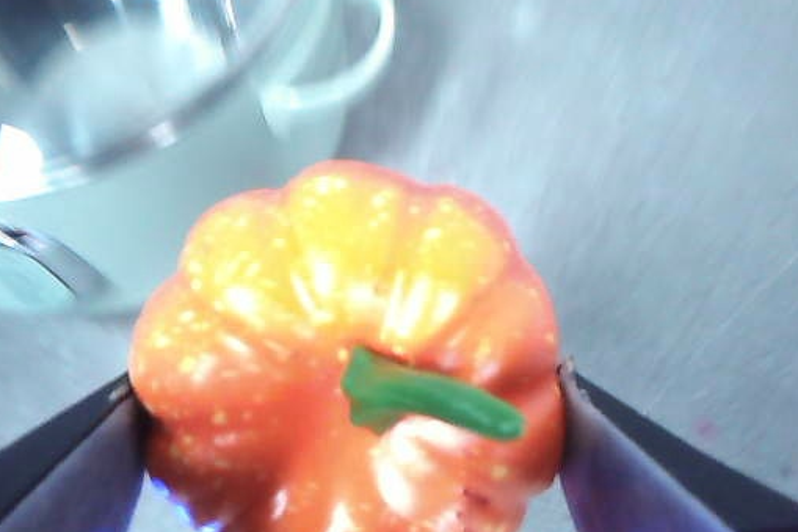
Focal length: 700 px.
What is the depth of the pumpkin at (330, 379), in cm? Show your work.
Physical size ~ 6.3 cm
Edges: (136, 393), (555, 365)
Size in the image = sqrt((555 - 136)**2 + (393 - 365)**2) = 420 px
Distance = focal length * physical size / size in the image = 700 * 6.3 / 420 = 10.5 cm
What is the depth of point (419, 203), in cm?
11.4
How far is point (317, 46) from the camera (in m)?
0.285
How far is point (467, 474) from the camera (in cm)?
9.5
